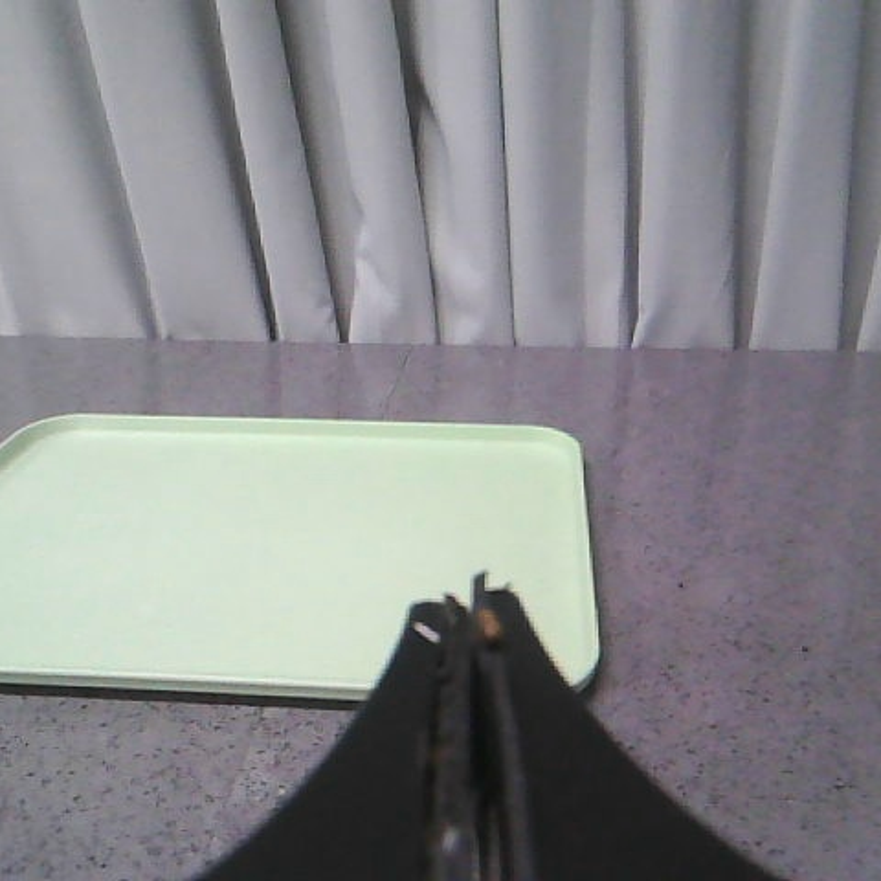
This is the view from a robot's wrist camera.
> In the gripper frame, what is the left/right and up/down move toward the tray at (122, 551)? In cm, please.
Move 18.0 cm to the left and 16.5 cm down.
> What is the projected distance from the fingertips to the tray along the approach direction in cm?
32.9 cm.
